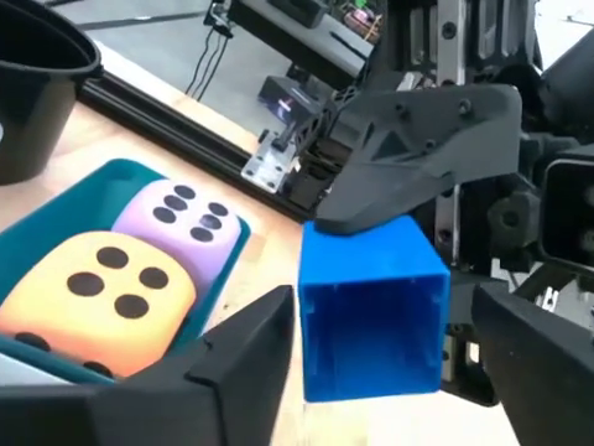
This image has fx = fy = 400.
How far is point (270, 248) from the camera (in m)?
0.458
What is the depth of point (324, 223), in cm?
11.2
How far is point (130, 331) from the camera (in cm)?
20.6
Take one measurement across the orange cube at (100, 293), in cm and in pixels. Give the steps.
Actual size ≈ 7.6 cm
Edge pixels: (73, 358), (125, 236)
Apparent size = √((125 − 73)² + (358 − 236)²) = 133 px
